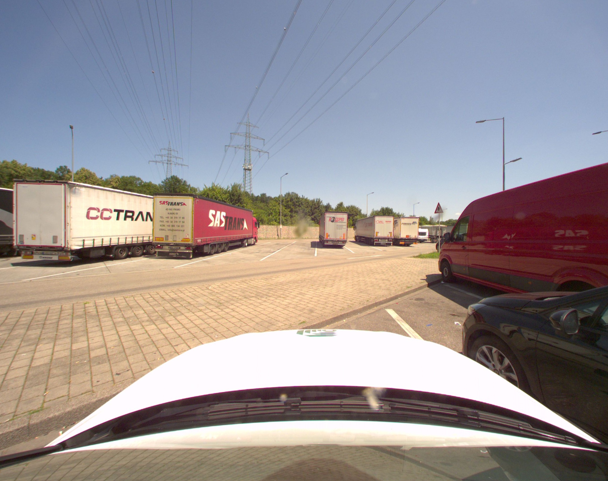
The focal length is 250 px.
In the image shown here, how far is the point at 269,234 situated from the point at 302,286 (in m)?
41.2

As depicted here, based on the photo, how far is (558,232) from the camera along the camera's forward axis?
3.88 metres

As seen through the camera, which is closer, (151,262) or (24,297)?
(24,297)

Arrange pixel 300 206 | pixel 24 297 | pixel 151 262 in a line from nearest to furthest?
1. pixel 24 297
2. pixel 151 262
3. pixel 300 206

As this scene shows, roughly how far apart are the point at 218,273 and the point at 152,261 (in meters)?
7.18

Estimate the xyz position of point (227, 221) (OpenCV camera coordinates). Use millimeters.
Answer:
(-6377, -1542, 20738)

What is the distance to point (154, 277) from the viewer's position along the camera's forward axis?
9.62 m

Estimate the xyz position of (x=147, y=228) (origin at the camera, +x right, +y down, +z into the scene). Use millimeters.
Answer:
(-10634, -852, 17161)

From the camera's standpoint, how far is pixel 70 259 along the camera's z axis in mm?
12056

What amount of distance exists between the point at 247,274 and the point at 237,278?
876 millimetres

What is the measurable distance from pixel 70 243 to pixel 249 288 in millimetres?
11090

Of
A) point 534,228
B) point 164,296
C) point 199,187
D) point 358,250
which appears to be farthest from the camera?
point 199,187

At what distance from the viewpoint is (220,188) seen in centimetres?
4634

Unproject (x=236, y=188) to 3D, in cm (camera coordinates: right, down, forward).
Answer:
(-1235, -940, 4547)

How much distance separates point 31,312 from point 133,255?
12964 mm

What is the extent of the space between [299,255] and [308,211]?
132 ft

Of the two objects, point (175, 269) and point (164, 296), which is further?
point (175, 269)

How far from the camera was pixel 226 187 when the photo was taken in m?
45.5

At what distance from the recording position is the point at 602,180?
3275 mm

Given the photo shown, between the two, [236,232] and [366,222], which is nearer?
[236,232]

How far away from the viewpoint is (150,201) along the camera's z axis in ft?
56.8

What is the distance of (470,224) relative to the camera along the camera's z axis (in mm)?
6563

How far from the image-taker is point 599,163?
337cm
